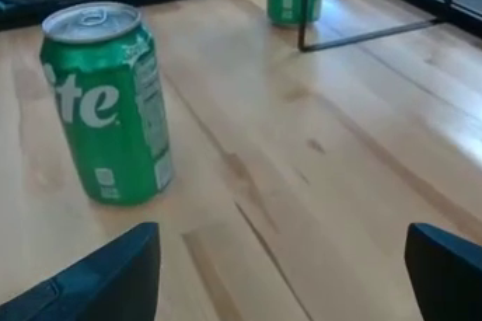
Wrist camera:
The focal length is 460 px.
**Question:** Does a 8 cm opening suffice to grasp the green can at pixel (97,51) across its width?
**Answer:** yes

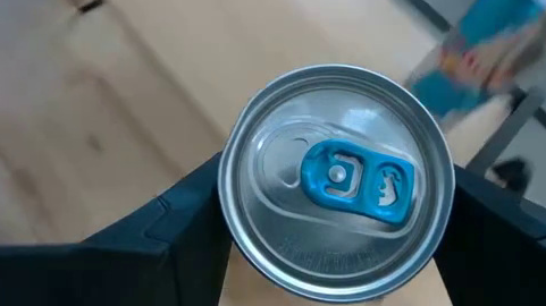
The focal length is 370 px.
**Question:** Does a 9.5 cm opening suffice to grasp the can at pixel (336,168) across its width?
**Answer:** yes

